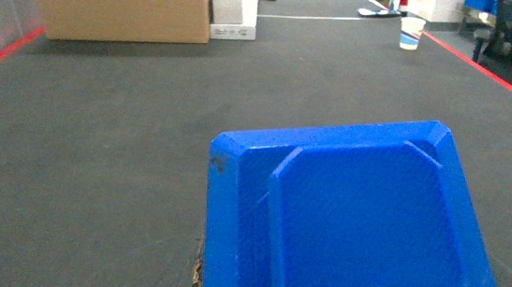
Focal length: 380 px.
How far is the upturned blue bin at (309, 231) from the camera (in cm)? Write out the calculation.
Physical size ≈ 4.8 cm
Edges: (206, 231), (480, 231)
Size in pixels = 480 - 206 = 274 px
Distance = focal length × physical size / size in pixels = 380 × 4.8 / 274 = 6.7 cm
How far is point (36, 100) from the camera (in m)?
0.769
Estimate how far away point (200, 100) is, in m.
0.802
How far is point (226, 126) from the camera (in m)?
0.711
